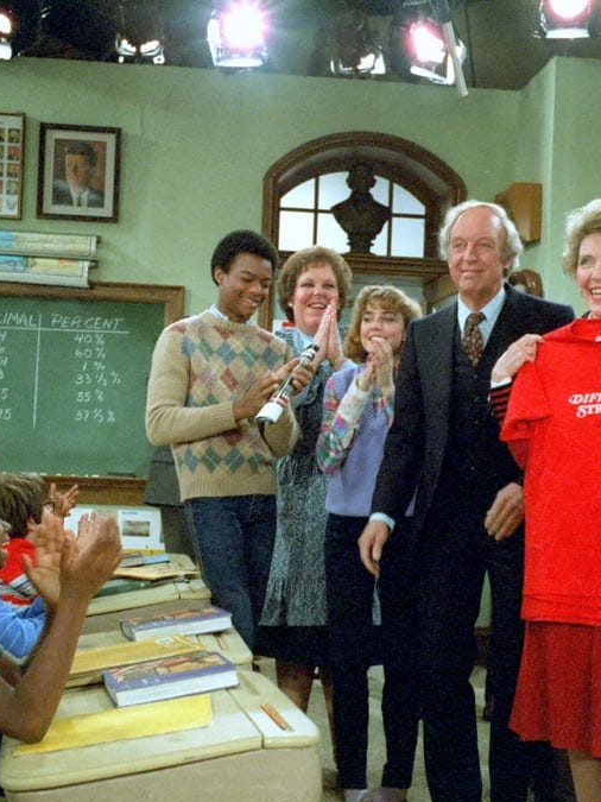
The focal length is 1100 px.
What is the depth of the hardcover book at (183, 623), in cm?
196.5
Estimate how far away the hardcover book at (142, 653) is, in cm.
172.4
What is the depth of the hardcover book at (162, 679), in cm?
153.3
